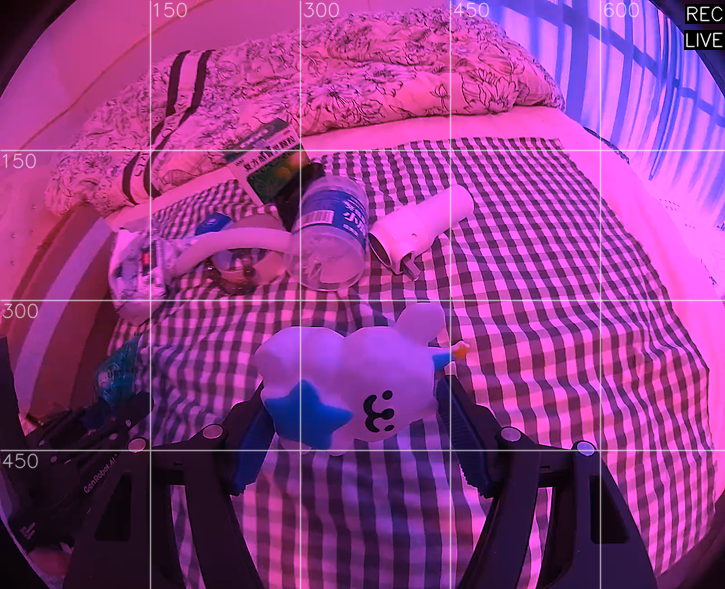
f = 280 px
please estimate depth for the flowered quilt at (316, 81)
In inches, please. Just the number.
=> 17.4
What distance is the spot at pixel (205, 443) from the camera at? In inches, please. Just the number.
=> 2.6
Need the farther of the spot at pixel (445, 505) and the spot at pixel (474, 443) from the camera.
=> spot at pixel (445, 505)
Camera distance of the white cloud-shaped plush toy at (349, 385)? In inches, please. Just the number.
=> 3.7
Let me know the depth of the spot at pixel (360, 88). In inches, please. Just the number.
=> 15.5
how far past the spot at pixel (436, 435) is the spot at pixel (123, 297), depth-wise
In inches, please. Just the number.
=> 2.2
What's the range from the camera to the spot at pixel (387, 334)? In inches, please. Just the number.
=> 4.1
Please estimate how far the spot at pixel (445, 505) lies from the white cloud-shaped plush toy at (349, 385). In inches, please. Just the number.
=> 4.1
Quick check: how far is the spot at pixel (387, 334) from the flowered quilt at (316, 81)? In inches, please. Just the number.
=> 23.3
